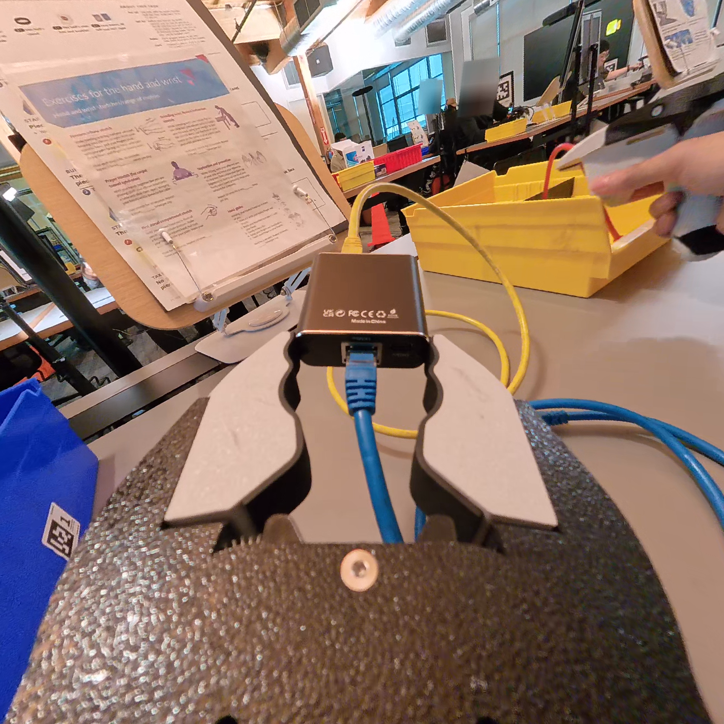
If you measured straight from the surface at (618, 315) to the surface at (74, 533) with a ruler, what would you get? In mm, please. Answer in a sentence. The distance is about 490 mm.
What's the z-distance of the surface at (618, 315) from the camera? In mm, please. Tell me briefly. 285 mm, roughly.
How far is the surface at (66, 333) away from the surface at (363, 425)? In mm, please. Tell me briefly. Just about 2952 mm.
Looking at this photo, what's the depth of the surface at (640, 439)? In mm, please. Tell me briefly. Looks like 184 mm.
Does the camera see the surface at (124, 447) at a greater distance than the surface at (363, 425)? Answer yes or no. yes
Find the distance between the surface at (66, 333) and the camera. In mm, please. Tell me briefly. About 2163 mm from the camera.
For the log: distance between the surface at (640, 439) and the surface at (124, 447)? In mm, please. Tell me briefly. Close to 460 mm.
